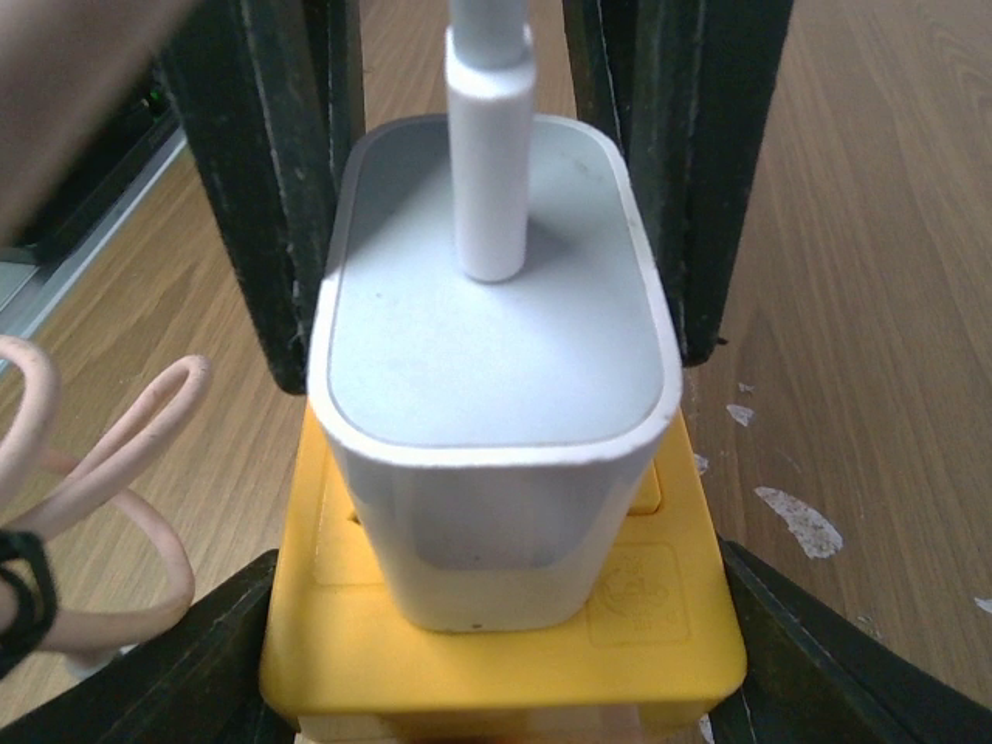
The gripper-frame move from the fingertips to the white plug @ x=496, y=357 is 0.0 inches left, 2.1 inches up and 1.2 inches back.
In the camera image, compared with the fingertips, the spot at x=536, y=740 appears lower.
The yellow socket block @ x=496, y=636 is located 1.0 inches from the end effector's fingertips.
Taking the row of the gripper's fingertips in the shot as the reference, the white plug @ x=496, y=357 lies above it.
